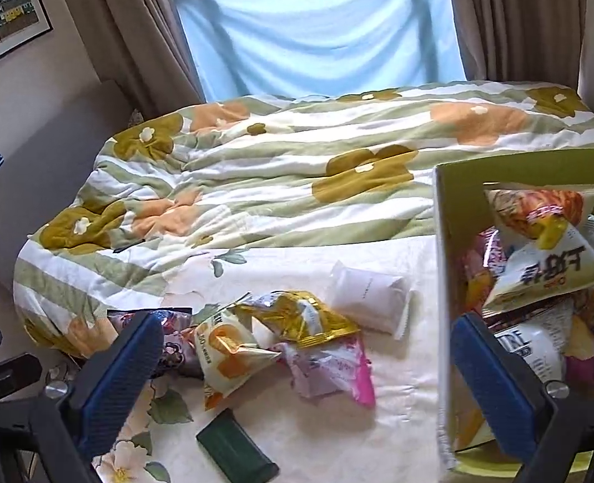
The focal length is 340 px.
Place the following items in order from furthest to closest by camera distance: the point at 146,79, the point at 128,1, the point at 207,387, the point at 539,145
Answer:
the point at 146,79 > the point at 128,1 > the point at 539,145 > the point at 207,387

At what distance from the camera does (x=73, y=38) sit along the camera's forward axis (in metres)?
1.16

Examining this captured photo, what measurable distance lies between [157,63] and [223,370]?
1446mm

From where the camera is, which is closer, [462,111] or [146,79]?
[462,111]

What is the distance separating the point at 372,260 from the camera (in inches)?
17.09

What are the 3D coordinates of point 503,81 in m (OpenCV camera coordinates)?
(0.832, -0.630, 1.075)

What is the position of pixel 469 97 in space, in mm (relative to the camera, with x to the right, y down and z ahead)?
(575, -468, 951)

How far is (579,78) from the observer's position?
87.6cm

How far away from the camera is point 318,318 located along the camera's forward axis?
0.32 meters

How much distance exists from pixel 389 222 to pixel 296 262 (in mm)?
294

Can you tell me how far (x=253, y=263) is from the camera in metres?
0.49

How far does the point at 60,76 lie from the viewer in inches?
44.08

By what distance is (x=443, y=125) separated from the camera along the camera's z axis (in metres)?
0.84

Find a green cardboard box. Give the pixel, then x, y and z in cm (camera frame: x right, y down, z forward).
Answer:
(526,163), at (24.8, -8.0, 29.9)

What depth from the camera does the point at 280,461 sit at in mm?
278

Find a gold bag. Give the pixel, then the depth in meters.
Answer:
(297,318), 0.322 meters

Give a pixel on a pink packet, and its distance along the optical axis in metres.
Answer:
(331, 368), 0.301 metres

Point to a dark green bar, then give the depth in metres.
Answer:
(237, 453), 0.288 metres

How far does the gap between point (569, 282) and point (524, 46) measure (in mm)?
1317

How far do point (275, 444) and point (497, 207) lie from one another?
0.30m

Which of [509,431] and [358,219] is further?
[358,219]

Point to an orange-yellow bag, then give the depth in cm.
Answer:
(225, 351), 32.1 cm

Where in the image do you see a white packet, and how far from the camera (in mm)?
[367,290], 358 mm
